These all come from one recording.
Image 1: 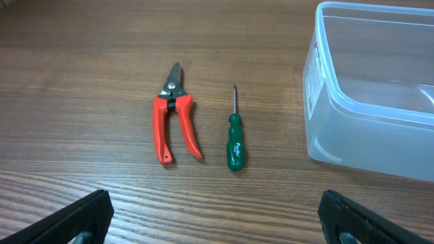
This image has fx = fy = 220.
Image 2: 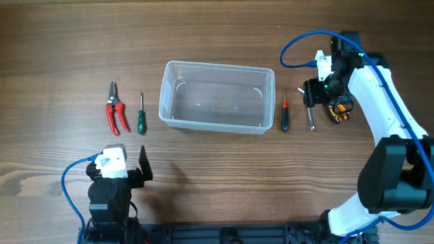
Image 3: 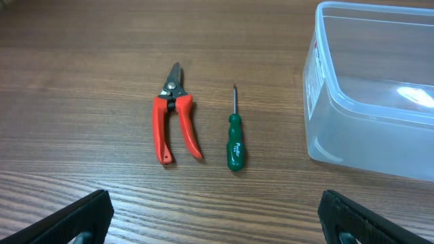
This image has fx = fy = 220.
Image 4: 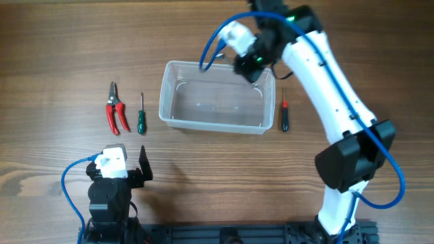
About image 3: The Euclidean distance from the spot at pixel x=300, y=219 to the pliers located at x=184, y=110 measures 17.1 cm.
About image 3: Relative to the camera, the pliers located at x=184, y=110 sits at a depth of 26.8 cm.
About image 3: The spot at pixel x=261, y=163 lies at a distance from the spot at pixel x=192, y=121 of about 10.0 cm.
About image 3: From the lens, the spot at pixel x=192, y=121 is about 27.8 cm away.
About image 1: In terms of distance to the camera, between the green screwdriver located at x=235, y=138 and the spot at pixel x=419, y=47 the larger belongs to the spot at pixel x=419, y=47.
